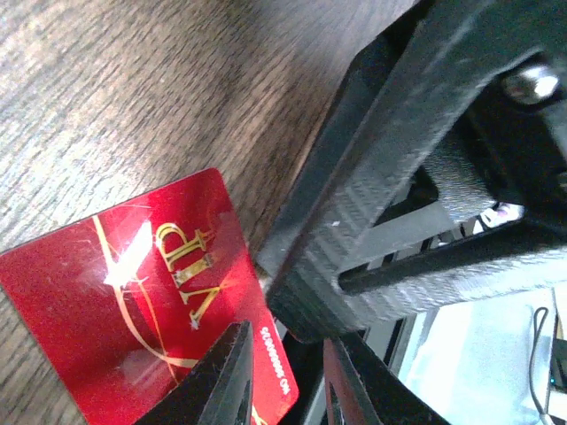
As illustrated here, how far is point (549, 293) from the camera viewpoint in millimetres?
489

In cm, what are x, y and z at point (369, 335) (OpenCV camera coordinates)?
(3.6, 5.2, 15.1)

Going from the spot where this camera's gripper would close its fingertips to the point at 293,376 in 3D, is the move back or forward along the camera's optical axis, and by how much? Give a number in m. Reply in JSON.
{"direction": "forward", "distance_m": 0.024}

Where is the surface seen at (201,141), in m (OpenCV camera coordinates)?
(-0.023, -0.020, 0.093)

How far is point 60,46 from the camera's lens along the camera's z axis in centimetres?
7.0

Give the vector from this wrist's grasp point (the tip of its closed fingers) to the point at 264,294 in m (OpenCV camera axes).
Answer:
(-0.008, -0.010, 0.015)

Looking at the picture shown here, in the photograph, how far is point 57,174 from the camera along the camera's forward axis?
7.0cm

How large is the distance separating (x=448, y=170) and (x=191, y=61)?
8.2 cm

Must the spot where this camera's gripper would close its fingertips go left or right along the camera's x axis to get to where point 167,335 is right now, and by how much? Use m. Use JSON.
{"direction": "left", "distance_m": 0.031}

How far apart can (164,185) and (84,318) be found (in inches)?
1.36

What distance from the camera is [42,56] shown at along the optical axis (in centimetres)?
6.8

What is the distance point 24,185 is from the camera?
66 millimetres

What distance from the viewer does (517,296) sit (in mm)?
351

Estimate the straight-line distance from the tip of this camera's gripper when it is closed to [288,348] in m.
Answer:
0.03

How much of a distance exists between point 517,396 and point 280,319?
40.9 cm

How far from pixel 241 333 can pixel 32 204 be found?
0.05 meters

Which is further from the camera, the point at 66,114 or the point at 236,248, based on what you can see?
the point at 236,248

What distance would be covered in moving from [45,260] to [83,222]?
0.033ft

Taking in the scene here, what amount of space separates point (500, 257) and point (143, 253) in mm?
77

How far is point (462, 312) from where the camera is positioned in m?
0.23

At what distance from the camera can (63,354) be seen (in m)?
0.07

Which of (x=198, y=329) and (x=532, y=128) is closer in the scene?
(x=532, y=128)

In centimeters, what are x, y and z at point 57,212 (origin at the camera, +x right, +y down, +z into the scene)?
(-4.7, -0.1, 7.0)

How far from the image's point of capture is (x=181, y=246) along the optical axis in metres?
0.09

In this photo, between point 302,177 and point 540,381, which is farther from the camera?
point 540,381

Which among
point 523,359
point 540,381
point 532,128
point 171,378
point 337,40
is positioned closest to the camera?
point 532,128

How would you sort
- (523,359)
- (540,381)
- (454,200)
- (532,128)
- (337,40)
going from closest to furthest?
(532,128) < (454,200) < (337,40) < (523,359) < (540,381)
